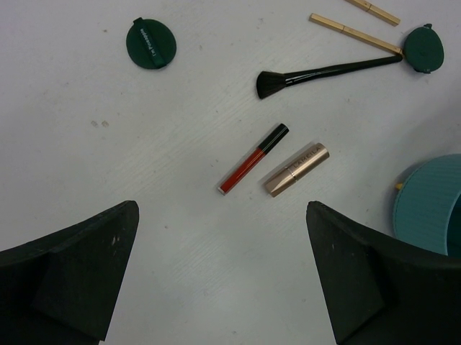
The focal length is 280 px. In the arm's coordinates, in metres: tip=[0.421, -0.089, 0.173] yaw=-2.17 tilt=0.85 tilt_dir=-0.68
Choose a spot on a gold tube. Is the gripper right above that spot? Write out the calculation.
Gold tube: pixel (297, 169)
Going straight down, the gripper lands at: (214, 184)
Error right in the image ~ 0.090 m
Error up in the image ~ 0.017 m
Image right, in the arm's axes = (cos(yaw), sin(yaw)) = (cos(-2.17), sin(-2.17)) = (-0.564, -0.826)
Image up, in the arm's axes = (-sin(yaw), cos(yaw)) = (0.826, -0.564)
Move = error right * image right + error up * image up = 0.090 * (-0.564, -0.826) + 0.017 * (0.826, -0.564) = (-0.037, -0.084) m
Target = tip + move = (0.421, -0.089) + (-0.037, -0.084) = (0.384, -0.173) m
Length of the move = sqrt((-0.037)**2 + (-0.084)**2) = 0.092 m
Lined up (within 0.02 m)? 0.092 >= 0.02, so no
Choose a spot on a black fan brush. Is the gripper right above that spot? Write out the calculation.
Black fan brush: pixel (324, 72)
Going straight down, the gripper lands at: (214, 184)
Error right in the image ~ 0.124 m
Error up in the image ~ 0.127 m
Image right, in the arm's axes = (cos(yaw), sin(yaw)) = (cos(-2.17), sin(-2.17)) = (-0.564, -0.826)
Image up, in the arm's axes = (-sin(yaw), cos(yaw)) = (0.826, -0.564)
Move = error right * image right + error up * image up = 0.124 * (-0.564, -0.826) + 0.127 * (0.826, -0.564) = (0.035, -0.174) m
Target = tip + move = (0.421, -0.089) + (0.035, -0.174) = (0.456, -0.263) m
Length of the move = sqrt(0.035**2 + (-0.174)**2) = 0.177 m
Lined up (within 0.02 m)? 0.177 >= 0.02, so no
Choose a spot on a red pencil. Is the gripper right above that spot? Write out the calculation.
Red pencil: pixel (253, 158)
Going straight down, the gripper lands at: (214, 184)
Error right in the image ~ 0.043 m
Error up in the image ~ 0.029 m
Image right, in the arm's axes = (cos(yaw), sin(yaw)) = (cos(-2.17), sin(-2.17)) = (-0.564, -0.826)
Image up, in the arm's axes = (-sin(yaw), cos(yaw)) = (0.826, -0.564)
Move = error right * image right + error up * image up = 0.043 * (-0.564, -0.826) + 0.029 * (0.826, -0.564) = (0.000, -0.052) m
Target = tip + move = (0.421, -0.089) + (0.000, -0.052) = (0.421, -0.141) m
Length of the move = sqrt(0.000**2 + (-0.052)**2) = 0.052 m
Lined up (within 0.02 m)? 0.052 >= 0.02, so no
